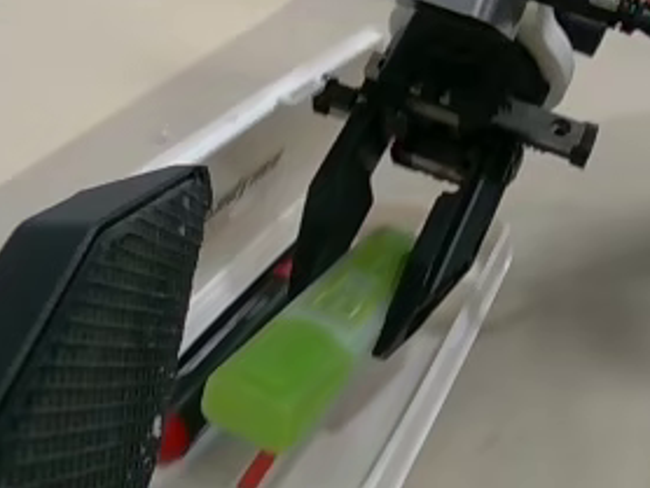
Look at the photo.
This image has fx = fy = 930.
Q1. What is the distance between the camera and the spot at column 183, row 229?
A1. 98 mm

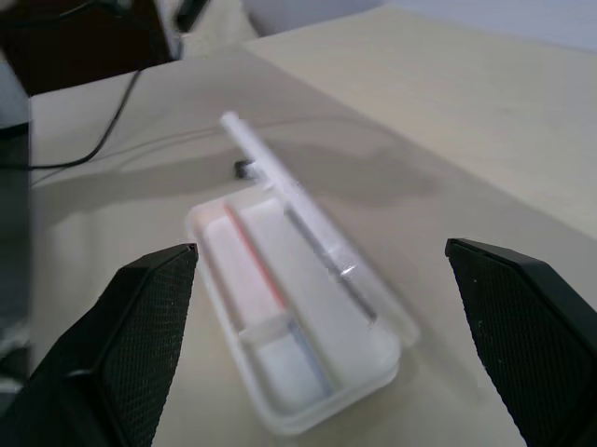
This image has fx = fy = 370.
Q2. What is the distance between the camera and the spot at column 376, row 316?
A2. 230 mm

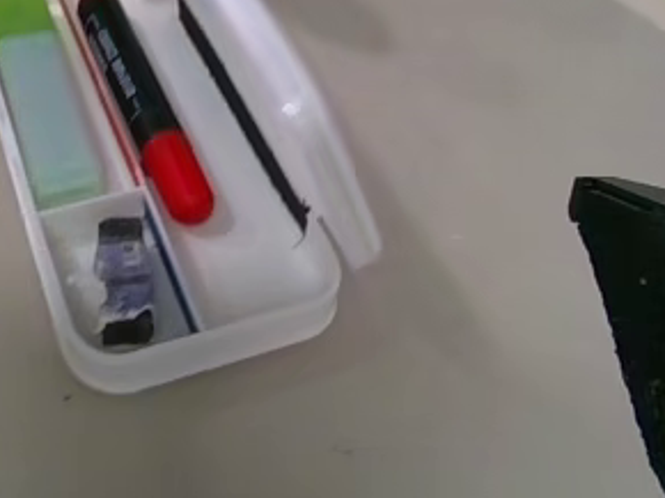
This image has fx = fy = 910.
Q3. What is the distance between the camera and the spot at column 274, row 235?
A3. 291 mm

